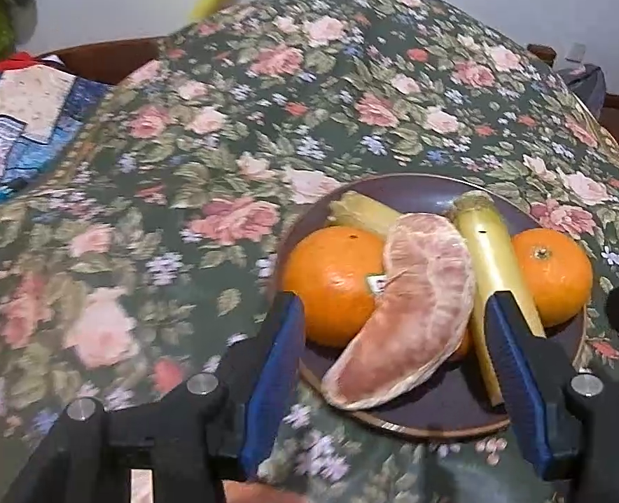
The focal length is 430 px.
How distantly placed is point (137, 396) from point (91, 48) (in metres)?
0.811

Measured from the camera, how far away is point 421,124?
428mm

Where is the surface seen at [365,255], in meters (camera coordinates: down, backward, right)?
(0.002, -0.213, 0.028)

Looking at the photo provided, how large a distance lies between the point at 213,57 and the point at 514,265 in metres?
0.462

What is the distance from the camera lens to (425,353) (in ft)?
0.614

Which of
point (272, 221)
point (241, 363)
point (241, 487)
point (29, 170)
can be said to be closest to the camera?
point (241, 363)

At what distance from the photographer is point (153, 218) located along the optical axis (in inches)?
11.28

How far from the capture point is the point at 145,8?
1.228m

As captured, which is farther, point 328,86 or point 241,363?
point 328,86

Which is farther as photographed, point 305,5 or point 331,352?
point 305,5

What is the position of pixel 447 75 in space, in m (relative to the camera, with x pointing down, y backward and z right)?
(-0.220, -0.487, 0.169)

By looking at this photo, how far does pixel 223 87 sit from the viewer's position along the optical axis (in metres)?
0.468

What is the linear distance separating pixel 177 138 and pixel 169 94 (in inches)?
3.68

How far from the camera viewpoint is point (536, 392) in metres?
0.073

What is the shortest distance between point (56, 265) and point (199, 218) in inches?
4.36

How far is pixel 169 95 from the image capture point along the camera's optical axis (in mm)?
466

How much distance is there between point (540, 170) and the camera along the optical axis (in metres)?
0.355

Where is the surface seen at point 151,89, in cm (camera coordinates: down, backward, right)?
(-19.5, -49.7, -20.9)

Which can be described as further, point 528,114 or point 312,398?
point 528,114

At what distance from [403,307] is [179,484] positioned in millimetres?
151

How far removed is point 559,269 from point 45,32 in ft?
5.683

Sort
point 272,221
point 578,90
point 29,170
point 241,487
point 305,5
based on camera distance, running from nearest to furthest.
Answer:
point 241,487 → point 272,221 → point 305,5 → point 29,170 → point 578,90

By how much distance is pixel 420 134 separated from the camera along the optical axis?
418 mm
